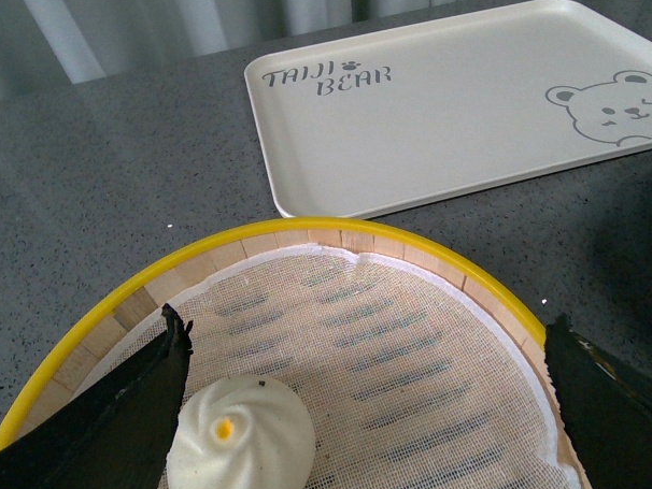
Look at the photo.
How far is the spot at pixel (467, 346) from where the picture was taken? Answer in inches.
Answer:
~7.6 inches
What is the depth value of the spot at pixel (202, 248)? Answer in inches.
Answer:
~8.3 inches
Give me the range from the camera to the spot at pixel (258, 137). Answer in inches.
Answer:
~14.4 inches
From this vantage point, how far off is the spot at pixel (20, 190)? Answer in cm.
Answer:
~37.3 centimeters
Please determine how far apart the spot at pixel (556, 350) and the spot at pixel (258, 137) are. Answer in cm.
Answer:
~31.3 centimeters
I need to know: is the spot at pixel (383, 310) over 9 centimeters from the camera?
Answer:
yes
